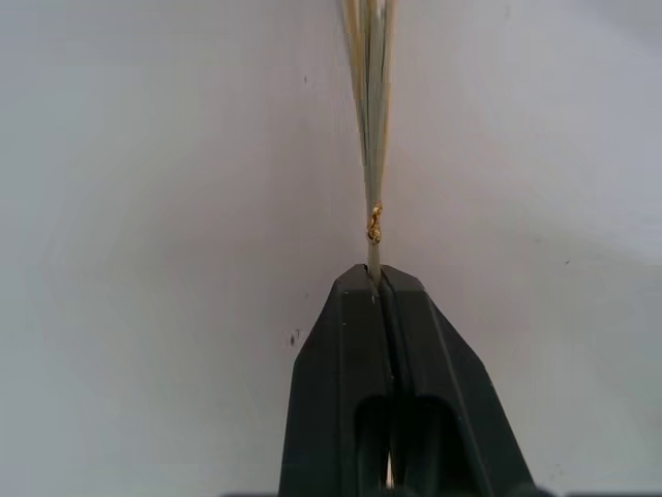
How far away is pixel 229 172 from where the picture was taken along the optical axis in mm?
119

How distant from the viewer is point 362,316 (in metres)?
0.072

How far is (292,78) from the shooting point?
0.118 metres

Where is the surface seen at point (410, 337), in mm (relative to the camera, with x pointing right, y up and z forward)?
(13, -14, 67)

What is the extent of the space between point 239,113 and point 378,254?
0.058 meters

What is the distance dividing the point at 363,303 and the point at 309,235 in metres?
0.047

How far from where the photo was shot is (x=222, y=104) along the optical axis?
4.70 inches

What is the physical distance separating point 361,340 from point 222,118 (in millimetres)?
83

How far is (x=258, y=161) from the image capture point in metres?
0.119

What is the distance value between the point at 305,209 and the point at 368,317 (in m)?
0.054

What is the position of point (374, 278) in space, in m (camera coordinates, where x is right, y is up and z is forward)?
(0.010, -0.006, 0.092)

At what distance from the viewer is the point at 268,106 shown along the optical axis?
0.390 ft

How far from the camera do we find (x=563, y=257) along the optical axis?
131 mm

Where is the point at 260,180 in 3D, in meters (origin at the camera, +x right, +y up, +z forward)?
(-0.021, 0.020, 0.119)

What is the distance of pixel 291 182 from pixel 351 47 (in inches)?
1.62

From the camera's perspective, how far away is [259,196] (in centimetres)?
11.9

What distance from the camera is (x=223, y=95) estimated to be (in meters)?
0.119
